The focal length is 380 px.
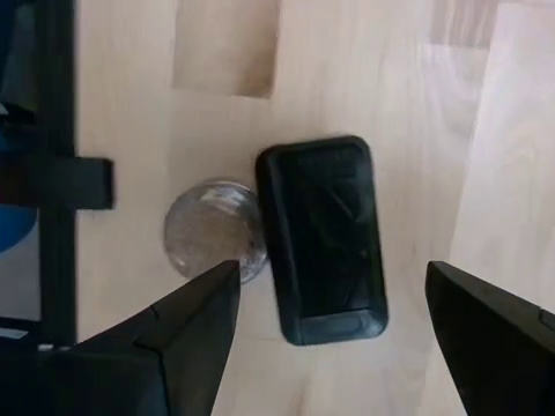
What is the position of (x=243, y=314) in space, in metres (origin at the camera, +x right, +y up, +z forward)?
(-0.017, -0.054, 0.189)

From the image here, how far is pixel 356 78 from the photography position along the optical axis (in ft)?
0.540

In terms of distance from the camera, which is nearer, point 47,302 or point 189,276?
point 189,276

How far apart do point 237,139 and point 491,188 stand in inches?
4.75

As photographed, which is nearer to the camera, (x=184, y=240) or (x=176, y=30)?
(x=184, y=240)

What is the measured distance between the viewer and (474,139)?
0.542ft

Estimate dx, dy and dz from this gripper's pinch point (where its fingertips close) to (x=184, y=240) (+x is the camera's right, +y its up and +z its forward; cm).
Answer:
(-4.7, 0.8, 1.5)

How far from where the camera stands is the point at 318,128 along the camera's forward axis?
170 mm

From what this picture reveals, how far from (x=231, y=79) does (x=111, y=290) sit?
0.120m

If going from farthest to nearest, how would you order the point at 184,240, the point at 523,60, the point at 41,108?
the point at 41,108 > the point at 523,60 > the point at 184,240

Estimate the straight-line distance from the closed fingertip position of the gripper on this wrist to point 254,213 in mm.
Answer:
34

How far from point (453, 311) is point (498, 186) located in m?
0.108

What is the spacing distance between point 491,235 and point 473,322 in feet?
0.367

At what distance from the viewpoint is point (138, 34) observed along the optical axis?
6.63 inches

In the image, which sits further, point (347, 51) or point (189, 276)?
point (347, 51)

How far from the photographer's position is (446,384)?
7.37 inches

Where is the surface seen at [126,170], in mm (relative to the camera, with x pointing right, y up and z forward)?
(-71, 18, 180)

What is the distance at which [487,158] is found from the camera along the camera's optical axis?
16.6cm

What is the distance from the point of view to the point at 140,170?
17.9cm

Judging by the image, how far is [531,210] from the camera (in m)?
0.169

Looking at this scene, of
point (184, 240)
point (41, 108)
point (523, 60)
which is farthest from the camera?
point (41, 108)

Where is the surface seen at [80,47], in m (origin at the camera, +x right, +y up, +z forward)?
(-0.088, 0.072, 0.171)

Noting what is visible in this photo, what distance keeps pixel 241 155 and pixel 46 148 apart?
91 millimetres

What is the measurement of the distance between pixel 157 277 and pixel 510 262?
17.3 cm

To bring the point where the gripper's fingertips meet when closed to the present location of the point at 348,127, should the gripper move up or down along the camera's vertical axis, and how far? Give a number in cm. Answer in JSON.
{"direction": "up", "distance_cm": 5.6}

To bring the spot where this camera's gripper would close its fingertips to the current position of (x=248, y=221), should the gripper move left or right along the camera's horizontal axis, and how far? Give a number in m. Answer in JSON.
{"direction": "left", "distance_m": 0.026}

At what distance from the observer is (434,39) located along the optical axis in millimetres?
159
